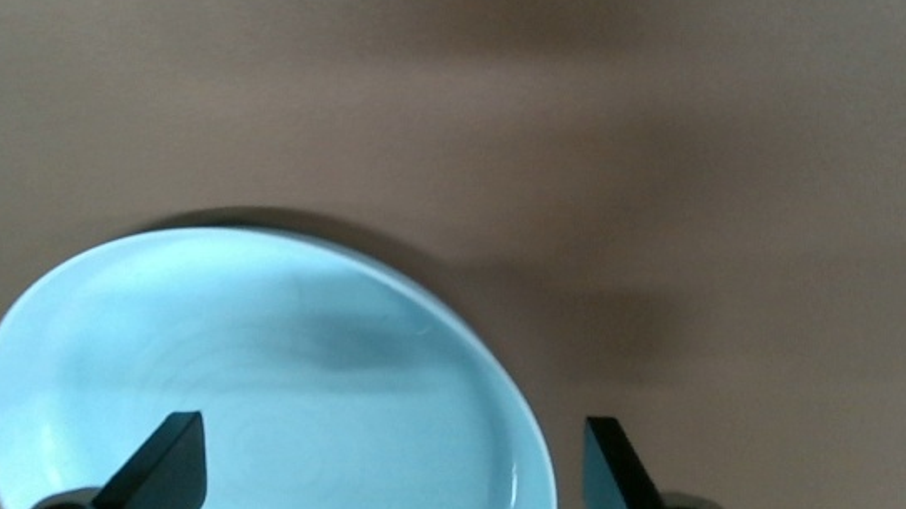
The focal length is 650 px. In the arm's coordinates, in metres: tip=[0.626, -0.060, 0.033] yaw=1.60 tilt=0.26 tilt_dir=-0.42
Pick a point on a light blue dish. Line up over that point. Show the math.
Light blue dish: pixel (381, 461)
Going straight down, the gripper lands at: (418, 357)
Error right in the image ≈ -0.013 m
Error up in the image ≈ -0.043 m
Image right, in the arm's axes = (cos(yaw), sin(yaw)) = (cos(1.60), sin(1.60)) = (-0.029, 1.000)
Image up, in the arm's axes = (-sin(yaw), cos(yaw)) = (-1.000, -0.029)
Move = error right · image right + error up · image up = -0.013 · (-0.029, 1.000) + (-0.043) · (-1.000, -0.029) = (0.043, -0.012) m
Goal = tip + move = (0.626, -0.060) + (0.043, -0.012) = (0.669, -0.072) m
Distance to move = √(0.043² + (-0.012)²) = 0.045 m
Lined up before the move (within 0.02 m)? 0.045 ≥ 0.02, so no
